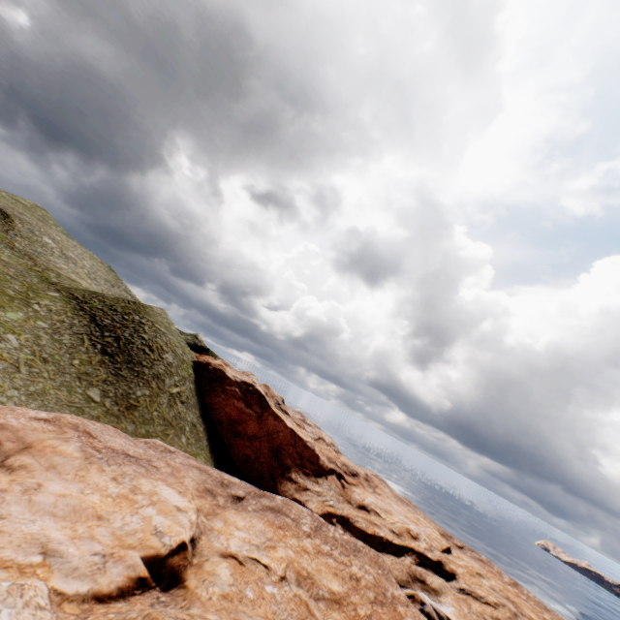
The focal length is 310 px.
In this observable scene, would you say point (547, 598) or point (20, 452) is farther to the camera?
point (547, 598)

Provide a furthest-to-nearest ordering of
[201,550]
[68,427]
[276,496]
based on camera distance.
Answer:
1. [276,496]
2. [68,427]
3. [201,550]

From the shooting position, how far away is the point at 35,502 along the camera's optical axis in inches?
591

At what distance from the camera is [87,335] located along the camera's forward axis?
3203cm

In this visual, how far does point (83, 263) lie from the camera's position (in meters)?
61.2

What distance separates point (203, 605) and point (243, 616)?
7.80 ft

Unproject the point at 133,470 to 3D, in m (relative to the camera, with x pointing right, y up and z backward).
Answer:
(-11.99, -10.88, -21.03)

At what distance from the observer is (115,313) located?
3747 centimetres

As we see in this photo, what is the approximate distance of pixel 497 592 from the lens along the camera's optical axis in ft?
118

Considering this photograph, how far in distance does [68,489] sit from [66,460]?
8.09ft

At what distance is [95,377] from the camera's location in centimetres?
2903

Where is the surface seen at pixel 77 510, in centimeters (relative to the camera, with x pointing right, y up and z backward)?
(-1180, -1017, -1577)

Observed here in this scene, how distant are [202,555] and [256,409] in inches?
936

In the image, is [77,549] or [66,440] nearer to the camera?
[77,549]

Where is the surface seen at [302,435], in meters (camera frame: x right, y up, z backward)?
(-1.04, -18.02, -44.53)

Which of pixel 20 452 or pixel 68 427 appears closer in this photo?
pixel 20 452

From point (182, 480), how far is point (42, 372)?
14.5 meters

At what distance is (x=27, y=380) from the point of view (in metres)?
23.5

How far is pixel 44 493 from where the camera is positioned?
15750 mm

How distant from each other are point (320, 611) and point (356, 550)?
304 inches

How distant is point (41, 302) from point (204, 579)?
31346 mm

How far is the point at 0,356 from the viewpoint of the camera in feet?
75.8

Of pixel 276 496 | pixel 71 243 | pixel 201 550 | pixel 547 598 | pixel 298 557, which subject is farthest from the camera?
pixel 547 598
